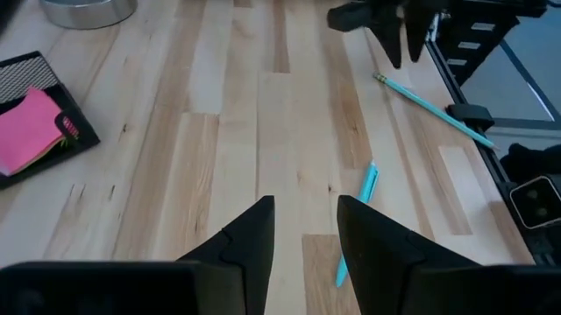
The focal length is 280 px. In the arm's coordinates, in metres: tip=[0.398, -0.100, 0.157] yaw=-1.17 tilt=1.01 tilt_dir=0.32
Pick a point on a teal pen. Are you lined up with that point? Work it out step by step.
Teal pen: pixel (371, 179)
Where the gripper would land if lowered vertically: (271, 299)
Gap right in the picture ≈ 0.104 m
Gap up in the picture ≈ 0.118 m
Picture right, in the arm's axes = (cos(yaw), sin(yaw)) = (cos(-1.17), sin(-1.17)) = (0.390, -0.921)
Picture up, in the arm's axes = (-sin(yaw), cos(yaw)) = (0.921, 0.390)
Move = gap right × picture right + gap up × picture up = 0.104 × (0.390, -0.921) + 0.118 × (0.921, 0.390) = (0.149, -0.050) m
New position = tip + move = (0.398, -0.100) + (0.149, -0.050) = (0.547, -0.150) m
Distance to move = √(0.149² + (-0.050)²) = 0.157 m
Lined up (within 0.02 m)? 0.157 ≥ 0.02, so no
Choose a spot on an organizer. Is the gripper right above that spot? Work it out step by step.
Organizer: pixel (26, 71)
Where the gripper would land if lowered vertically: (271, 299)
Gap right in the picture ≈ -0.264 m
Gap up in the picture ≈ 0.200 m
Picture right, in the arm's axes = (cos(yaw), sin(yaw)) = (cos(-1.17), sin(-1.17)) = (0.390, -0.921)
Picture up, in the arm's axes = (-sin(yaw), cos(yaw)) = (0.921, 0.390)
Move = gap right × picture right + gap up × picture up = -0.264 × (0.390, -0.921) + 0.200 × (0.921, 0.390) = (0.081, 0.321) m
New position = tip + move = (0.398, -0.100) + (0.081, 0.321) = (0.479, 0.221) m
Distance to move = √(0.081² + 0.321²) = 0.331 m
Lined up (within 0.02 m)? 0.331 ≥ 0.02, so no
